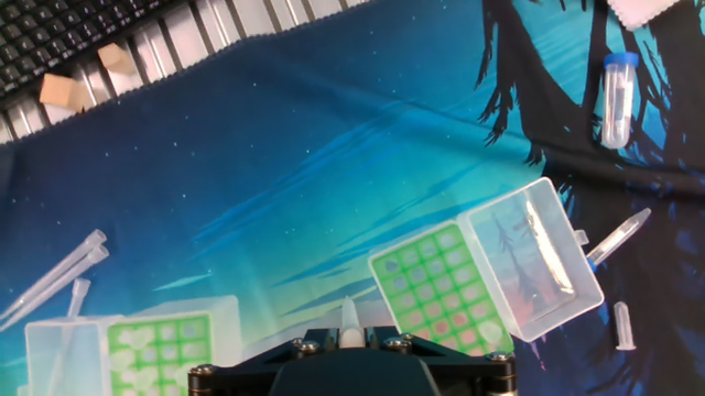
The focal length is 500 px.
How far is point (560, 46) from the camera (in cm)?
57.8
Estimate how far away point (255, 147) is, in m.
0.565
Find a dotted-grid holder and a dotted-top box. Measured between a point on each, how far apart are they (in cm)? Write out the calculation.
Dotted-grid holder: pixel (172, 340), depth ≈ 42.5 cm
Dotted-top box: pixel (424, 270), depth ≈ 43.4 cm
Difference in the image plane ≈ 22.4 cm
Depth difference = 43.4 − 42.5 = 0.9 cm
Straight-line distance = √(difference in the image plane² + depth difference²) = √(22.4² + 0.9²) = 22.4 cm
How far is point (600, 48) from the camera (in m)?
0.579
